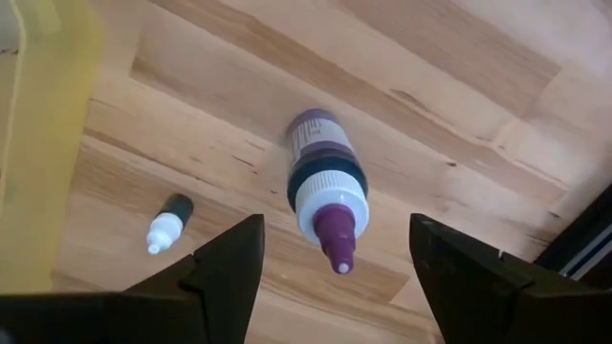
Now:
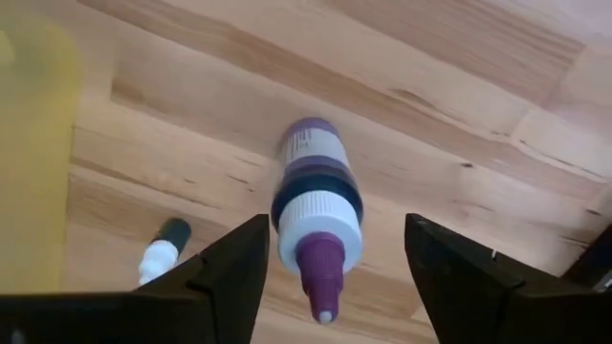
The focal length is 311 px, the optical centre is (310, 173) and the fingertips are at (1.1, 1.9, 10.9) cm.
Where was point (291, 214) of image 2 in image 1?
[309, 188]
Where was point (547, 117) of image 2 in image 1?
[525, 127]
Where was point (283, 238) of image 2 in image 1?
[302, 208]
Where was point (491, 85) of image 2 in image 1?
[479, 94]
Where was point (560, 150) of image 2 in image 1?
[533, 158]
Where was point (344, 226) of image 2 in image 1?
[356, 200]
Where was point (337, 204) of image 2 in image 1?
[349, 181]
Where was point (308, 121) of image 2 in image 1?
[316, 112]
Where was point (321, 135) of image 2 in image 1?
[330, 124]
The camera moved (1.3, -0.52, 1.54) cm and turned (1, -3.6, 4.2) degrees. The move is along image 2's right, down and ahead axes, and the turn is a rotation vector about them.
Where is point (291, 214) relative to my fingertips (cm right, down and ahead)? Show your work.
In image 1: (309, 188)
Lens distortion: small
Corrected for the turn = (309, 188) rotated by (-1, 3.6, -4.2) degrees = (330, 193)
Disparity in x = 330 − 291 = 39 px
Pixels from centre = 330 − 310 = 20 px
Depth = (focal length × move right − pixels from centre × move ahead) / disparity = (311 × 1.3 − 20 × 1.54) / 39 = (404.3 − 30.8) / 39 = 373.5 / 39 = 9.6 cm
Right of the camera = (x − centre x) × depth / focal length = (291 − 310) × 9.6 / 311 = -0.6 cm
Down from the camera = (y − centre y) × depth / focal length = (214 − 173) × 9.6 / 311 = 1.3 cm
From the fingertips = (right, down, depth) − fingertips = (-0.6, 1.3, 9.6) − (1.1, 1.9, 10.9) = (-1.7, -0.6, -1.3) cm
Between the fingers? maybe
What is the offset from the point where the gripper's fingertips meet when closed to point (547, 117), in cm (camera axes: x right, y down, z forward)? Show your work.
In image 1: (525, 127)
Lens distortion: small
Corrected for the turn = (525, 127) rotated by (-1, 3.6, -4.2) degrees = (550, 113)
Disparity in y = 113 − 117 = -4 px, too small to triangulate
Depth ≈ 18.5 cm
Right of the camera ≈ 14.3 cm
Down from the camera ≈ -3.4 cm
From the fingertips = (right, down, depth) − fingertips = (14.3, -3.4, 18.5) − (1.1, 1.9, 10.9) = (13.2, -5.3, 7.6) cm
Between the fingers? no
